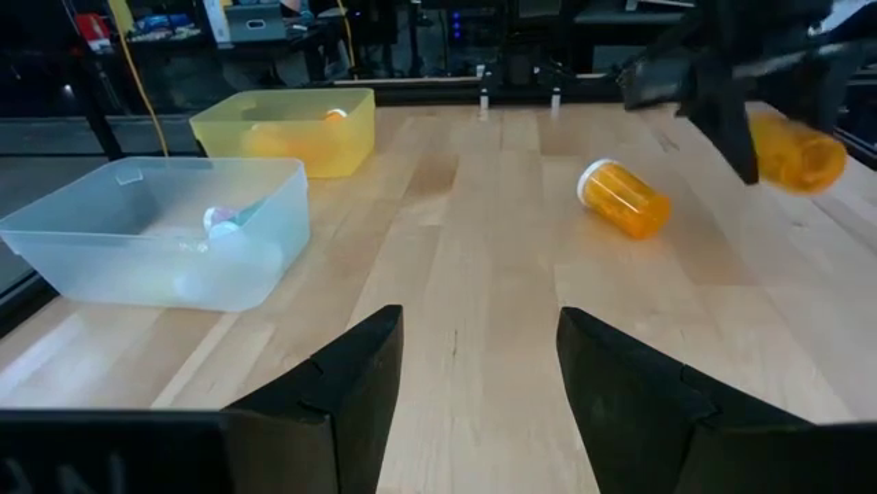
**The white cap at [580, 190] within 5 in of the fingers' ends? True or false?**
false

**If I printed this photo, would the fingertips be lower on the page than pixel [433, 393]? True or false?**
false

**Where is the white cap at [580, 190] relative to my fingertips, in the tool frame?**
4.4 in to the right; 1.1 in down; 11.5 in forward

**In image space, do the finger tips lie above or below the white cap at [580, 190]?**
below

